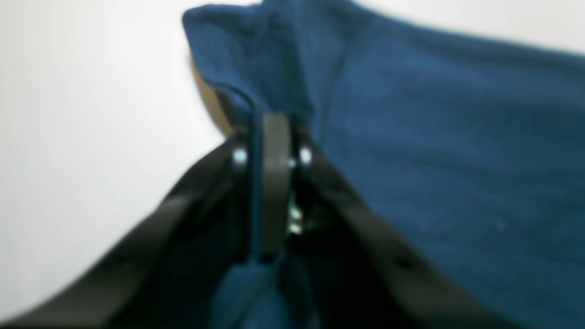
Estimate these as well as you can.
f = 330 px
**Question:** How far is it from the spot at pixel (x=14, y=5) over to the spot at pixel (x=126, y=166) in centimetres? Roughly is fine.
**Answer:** Approximately 10 cm.

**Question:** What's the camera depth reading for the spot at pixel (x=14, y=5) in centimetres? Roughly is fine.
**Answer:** Approximately 15 cm.

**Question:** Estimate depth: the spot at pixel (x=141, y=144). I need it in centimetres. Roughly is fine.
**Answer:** Approximately 14 cm.

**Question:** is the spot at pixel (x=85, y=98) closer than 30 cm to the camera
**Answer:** Yep.

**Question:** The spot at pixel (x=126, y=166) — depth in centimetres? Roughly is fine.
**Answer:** Approximately 14 cm.

